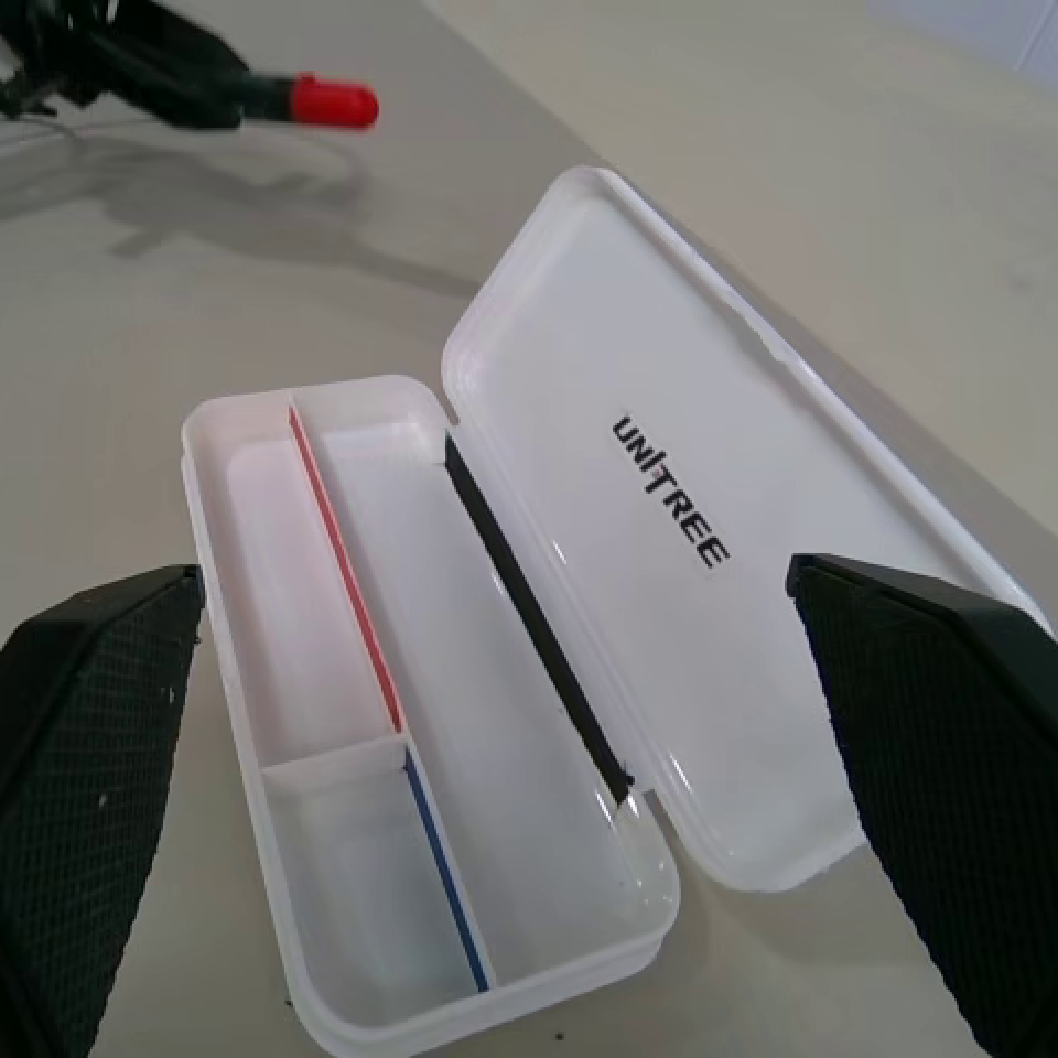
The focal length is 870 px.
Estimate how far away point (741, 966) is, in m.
0.19
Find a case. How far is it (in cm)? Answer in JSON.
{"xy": [503, 622], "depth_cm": 24.3}
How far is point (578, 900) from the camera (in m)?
0.19
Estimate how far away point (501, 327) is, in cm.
27.0
